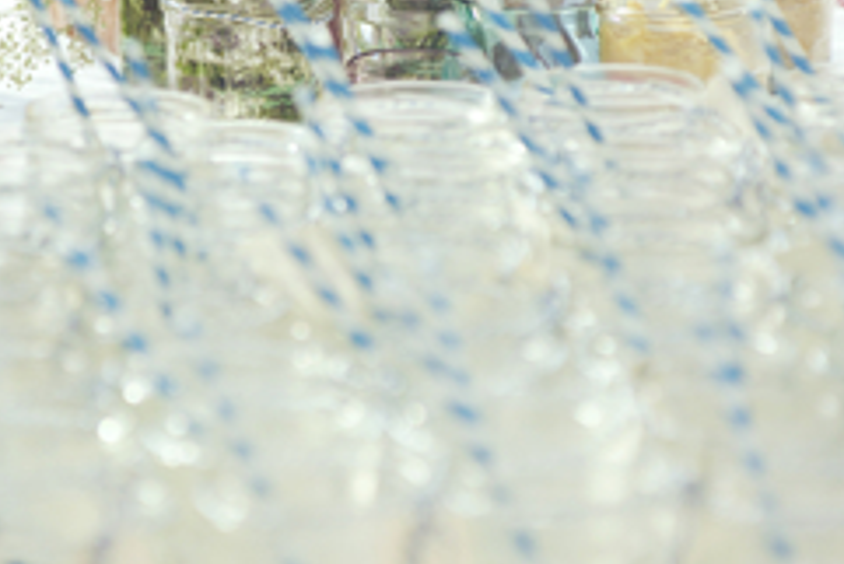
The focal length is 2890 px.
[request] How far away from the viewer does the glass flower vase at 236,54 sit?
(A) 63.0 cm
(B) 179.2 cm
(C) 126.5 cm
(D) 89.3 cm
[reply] (C) 126.5 cm
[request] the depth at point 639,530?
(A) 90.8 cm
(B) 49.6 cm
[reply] (A) 90.8 cm
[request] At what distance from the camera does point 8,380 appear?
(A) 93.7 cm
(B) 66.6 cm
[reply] (A) 93.7 cm
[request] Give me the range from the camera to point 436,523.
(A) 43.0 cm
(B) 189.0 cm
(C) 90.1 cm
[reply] (C) 90.1 cm
